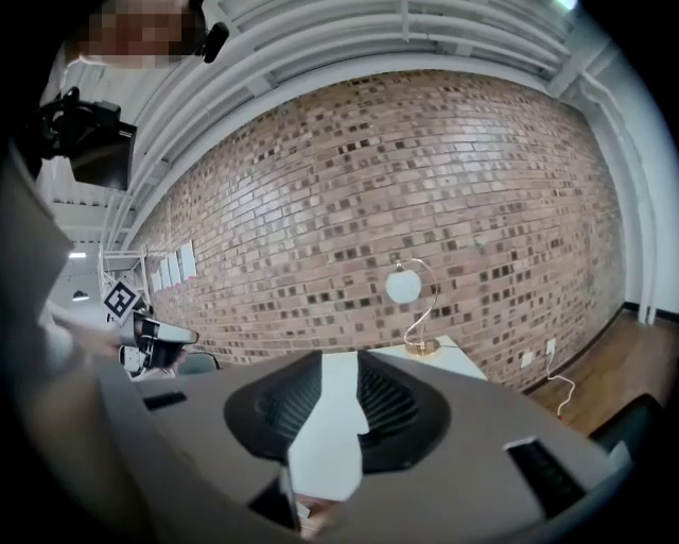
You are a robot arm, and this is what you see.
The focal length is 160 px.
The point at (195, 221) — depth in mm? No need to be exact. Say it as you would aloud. nine hundred eighty-seven millimetres
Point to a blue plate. not in the image
